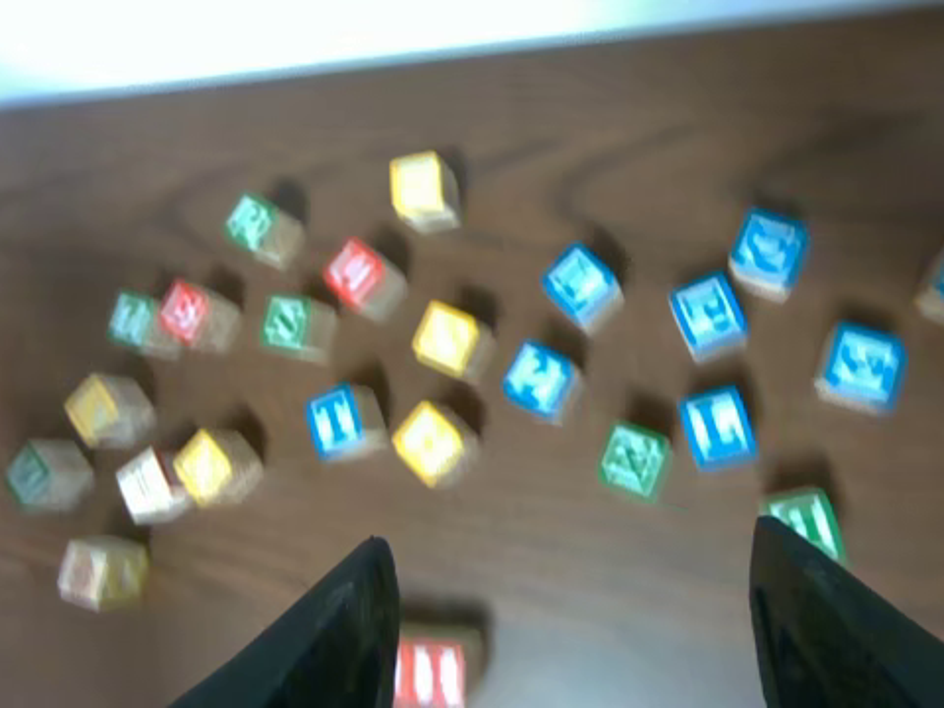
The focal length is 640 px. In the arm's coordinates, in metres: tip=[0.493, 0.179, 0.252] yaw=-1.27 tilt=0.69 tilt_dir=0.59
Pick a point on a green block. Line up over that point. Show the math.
Green block: at (638, 451)
Where the gripper would land: (667, 521)
Offset right in the image ≈ -0.011 m
Offset up in the image ≈ 0.035 m
Image right, in the arm's axes = (cos(yaw), sin(yaw)) = (cos(-1.27), sin(-1.27)) = (0.296, -0.955)
Image up, in the arm's axes = (-sin(yaw), cos(yaw)) = (0.955, 0.296)
Move = offset right × image right + offset up × image up = -0.011 × (0.296, -0.955) + 0.035 × (0.955, 0.296) = (0.030, 0.021) m
New position = tip + move = (0.493, 0.179) + (0.030, 0.021) = (0.523, 0.200) m
Length of the move = √(0.030² + 0.021²) = 0.037 m
Already lined up (within 0.02 m)? 0.037 ≥ 0.02, so no
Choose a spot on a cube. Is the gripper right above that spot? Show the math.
Cube: at (583, 286)
Where the gripper would land: (667, 521)
Offset right in the image ≈ -0.038 m
Offset up in the image ≈ 0.122 m
Image right, in the arm's axes = (cos(yaw), sin(yaw)) = (cos(-1.27), sin(-1.27)) = (0.296, -0.955)
Image up, in the arm's axes = (-sin(yaw), cos(yaw)) = (0.955, 0.296)
Move = offset right × image right + offset up × image up = -0.038 × (0.296, -0.955) + 0.122 × (0.955, 0.296) = (0.105, 0.072) m
New position = tip + move = (0.493, 0.179) + (0.105, 0.072) = (0.598, 0.251) m
Length of the move = √(0.105² + 0.072²) = 0.127 m
Lined up (within 0.02 m)? 0.127 ≥ 0.02, so no
